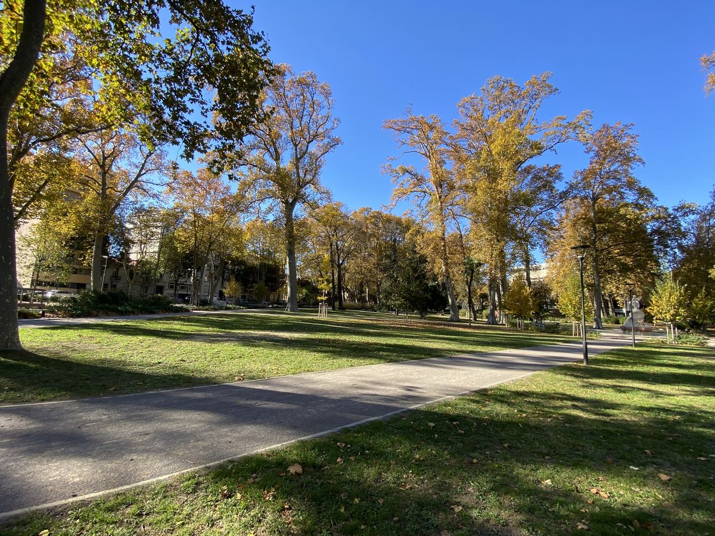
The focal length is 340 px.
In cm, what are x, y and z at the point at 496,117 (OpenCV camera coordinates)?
(1211, -1316, 2950)

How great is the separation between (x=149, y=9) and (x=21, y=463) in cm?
940

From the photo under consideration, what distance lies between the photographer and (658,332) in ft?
104

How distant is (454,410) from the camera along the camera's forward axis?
5641 mm

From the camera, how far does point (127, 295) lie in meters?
23.5

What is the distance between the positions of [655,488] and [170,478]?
15.8 ft

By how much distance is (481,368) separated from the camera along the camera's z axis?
9.66 meters

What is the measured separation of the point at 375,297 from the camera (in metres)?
70.2

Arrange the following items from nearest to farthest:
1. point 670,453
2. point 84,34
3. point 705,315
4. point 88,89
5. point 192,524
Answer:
point 192,524
point 670,453
point 84,34
point 88,89
point 705,315

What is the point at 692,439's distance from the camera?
4.87 m

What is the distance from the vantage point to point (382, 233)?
174 feet

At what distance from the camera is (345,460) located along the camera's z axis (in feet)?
12.0

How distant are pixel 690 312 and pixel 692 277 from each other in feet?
45.2

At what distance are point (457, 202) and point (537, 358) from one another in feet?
65.0

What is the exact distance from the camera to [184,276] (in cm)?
6831

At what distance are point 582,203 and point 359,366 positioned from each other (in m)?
35.8

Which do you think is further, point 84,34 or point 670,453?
point 84,34

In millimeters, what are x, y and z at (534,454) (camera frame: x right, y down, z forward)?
(2153, 2269, 4098)

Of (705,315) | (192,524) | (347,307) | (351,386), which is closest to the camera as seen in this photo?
(192,524)

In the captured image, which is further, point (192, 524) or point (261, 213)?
point (261, 213)

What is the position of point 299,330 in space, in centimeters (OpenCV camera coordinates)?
(-292, 313, 1694)

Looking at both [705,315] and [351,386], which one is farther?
[705,315]

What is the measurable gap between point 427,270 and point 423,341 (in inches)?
709
